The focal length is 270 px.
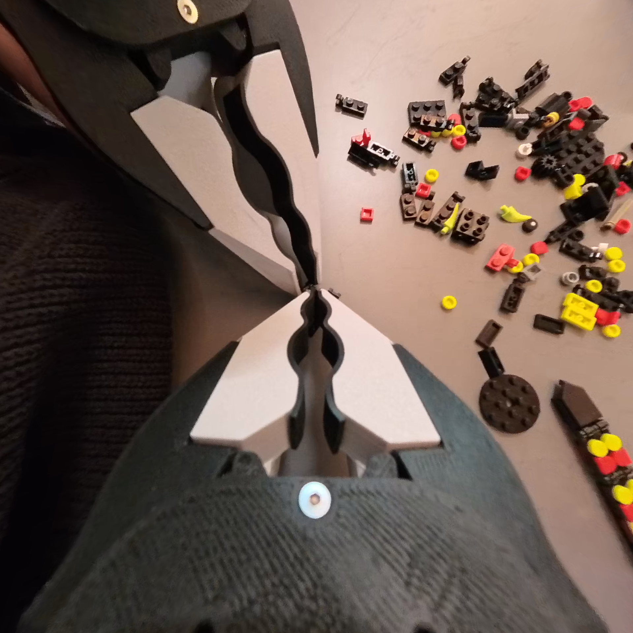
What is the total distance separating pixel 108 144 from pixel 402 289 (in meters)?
0.15

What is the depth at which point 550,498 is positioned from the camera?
0.472 feet

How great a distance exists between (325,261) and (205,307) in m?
0.08

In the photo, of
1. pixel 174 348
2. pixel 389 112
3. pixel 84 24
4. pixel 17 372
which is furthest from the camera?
pixel 389 112

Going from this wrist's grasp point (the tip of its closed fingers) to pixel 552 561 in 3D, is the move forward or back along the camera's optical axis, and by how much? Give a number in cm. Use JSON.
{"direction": "back", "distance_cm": 10.7}

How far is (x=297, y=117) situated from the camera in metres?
0.12

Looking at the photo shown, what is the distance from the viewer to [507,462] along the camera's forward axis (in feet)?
0.20

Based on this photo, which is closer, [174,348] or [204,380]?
[204,380]

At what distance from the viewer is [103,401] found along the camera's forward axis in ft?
0.39

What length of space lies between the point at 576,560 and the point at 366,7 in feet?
1.24

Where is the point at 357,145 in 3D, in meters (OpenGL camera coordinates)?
(0.027, 0.111, -0.173)

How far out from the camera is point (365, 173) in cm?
17.8

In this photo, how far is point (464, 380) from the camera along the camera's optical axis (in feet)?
0.51

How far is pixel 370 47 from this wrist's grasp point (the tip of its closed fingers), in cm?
19.0

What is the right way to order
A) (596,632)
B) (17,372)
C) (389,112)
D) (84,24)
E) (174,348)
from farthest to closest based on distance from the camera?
(389,112) > (174,348) > (17,372) > (84,24) > (596,632)

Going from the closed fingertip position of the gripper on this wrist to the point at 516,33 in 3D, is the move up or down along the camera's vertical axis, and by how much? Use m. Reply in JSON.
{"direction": "up", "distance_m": 0.191}

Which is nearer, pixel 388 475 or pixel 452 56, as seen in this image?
pixel 388 475

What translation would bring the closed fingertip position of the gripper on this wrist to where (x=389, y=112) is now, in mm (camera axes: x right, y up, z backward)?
(51, 127, -32)

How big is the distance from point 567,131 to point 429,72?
101mm

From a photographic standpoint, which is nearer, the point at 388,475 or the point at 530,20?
the point at 388,475

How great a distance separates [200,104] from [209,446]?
0.429 ft

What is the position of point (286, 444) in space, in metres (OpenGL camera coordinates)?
(-0.008, -0.035, -0.073)

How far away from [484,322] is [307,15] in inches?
10.05

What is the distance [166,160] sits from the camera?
9.1 centimetres

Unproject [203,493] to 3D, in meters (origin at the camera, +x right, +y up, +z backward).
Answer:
(-0.022, -0.034, -0.051)

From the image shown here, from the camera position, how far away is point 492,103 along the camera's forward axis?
0.18m

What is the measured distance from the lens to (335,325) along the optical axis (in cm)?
10.5
